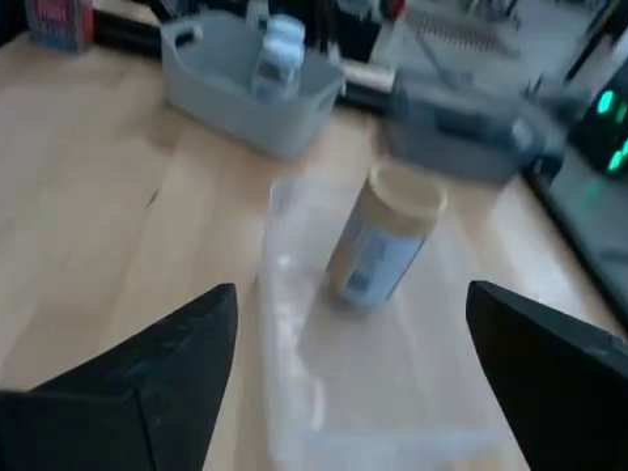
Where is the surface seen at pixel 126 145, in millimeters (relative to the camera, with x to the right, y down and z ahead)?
(-192, -91, 429)

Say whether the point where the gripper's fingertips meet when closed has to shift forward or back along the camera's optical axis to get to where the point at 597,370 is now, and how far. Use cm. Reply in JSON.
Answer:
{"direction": "back", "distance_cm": 4.2}

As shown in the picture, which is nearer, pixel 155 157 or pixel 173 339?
pixel 173 339

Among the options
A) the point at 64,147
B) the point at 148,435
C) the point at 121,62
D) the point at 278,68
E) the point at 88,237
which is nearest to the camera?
the point at 148,435

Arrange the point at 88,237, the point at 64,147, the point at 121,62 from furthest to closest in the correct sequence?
the point at 121,62
the point at 64,147
the point at 88,237

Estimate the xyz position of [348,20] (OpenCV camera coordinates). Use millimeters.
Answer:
(190, -1190, 2338)

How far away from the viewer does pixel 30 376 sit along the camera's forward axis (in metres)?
0.25

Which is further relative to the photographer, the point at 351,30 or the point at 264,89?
the point at 351,30

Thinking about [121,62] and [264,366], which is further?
[121,62]

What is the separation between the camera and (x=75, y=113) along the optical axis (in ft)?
1.46

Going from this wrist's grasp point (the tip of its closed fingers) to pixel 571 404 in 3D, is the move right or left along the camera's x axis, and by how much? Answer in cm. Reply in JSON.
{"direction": "right", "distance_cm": 3.4}

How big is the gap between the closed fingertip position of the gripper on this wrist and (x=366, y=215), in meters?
0.19

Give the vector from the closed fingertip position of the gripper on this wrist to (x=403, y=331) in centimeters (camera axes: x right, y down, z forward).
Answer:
(6.6, 6.2, 24.7)

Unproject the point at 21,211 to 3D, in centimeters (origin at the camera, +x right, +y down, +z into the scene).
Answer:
(-23.3, -1.9, 33.3)

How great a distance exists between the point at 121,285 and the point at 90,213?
8.2cm

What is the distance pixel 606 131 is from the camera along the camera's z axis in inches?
132.91

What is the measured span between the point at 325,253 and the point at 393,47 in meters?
3.95

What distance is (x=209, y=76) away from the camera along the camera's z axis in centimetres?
58.1

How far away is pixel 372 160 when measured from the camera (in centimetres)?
55.2

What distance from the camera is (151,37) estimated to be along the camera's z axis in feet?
1.95

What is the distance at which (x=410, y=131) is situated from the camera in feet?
1.76

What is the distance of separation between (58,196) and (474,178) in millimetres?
493

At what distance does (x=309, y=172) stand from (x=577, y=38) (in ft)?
17.41

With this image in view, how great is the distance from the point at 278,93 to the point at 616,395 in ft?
1.45

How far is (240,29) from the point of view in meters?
0.56

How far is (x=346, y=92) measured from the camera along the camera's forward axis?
0.66 metres
